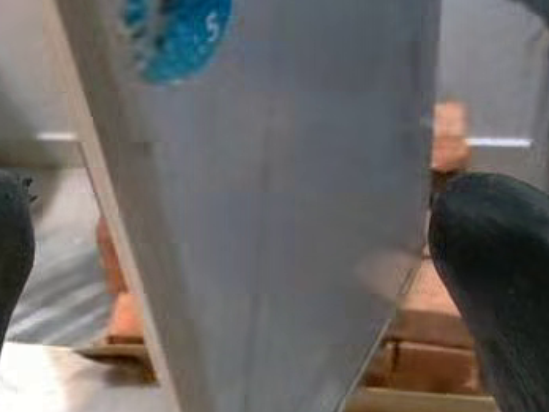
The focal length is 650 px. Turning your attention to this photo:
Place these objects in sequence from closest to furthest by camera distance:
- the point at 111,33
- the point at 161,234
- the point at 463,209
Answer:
1. the point at 463,209
2. the point at 111,33
3. the point at 161,234

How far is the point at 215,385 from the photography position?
454 millimetres

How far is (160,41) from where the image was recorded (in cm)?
30.6

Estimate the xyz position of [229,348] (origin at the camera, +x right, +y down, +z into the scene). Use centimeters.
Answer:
(-3.2, 10.0, 46.0)

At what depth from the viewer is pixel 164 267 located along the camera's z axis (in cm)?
36.8

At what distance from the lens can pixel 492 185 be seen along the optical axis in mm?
98

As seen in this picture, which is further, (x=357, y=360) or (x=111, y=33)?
(x=357, y=360)

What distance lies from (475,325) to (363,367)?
2.329 ft

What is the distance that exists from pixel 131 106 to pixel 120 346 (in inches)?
29.05

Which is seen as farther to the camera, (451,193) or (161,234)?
(161,234)

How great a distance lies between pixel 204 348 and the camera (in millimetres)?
427

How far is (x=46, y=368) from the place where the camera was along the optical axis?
103.4cm

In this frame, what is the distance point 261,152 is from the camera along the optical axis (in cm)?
42.4

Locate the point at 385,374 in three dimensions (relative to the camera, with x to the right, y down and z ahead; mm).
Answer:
(145, 223, 893)

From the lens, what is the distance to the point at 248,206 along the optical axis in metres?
0.429

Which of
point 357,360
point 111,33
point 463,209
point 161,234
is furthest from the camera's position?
point 357,360

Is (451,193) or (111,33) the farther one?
(111,33)

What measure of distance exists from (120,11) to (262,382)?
1.138 feet

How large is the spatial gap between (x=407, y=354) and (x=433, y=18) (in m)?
0.422

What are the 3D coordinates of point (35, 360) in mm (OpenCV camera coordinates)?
(-396, 257, 1048)

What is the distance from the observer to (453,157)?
3.435ft

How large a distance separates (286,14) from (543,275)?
1.146 ft

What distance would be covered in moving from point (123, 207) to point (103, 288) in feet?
2.860
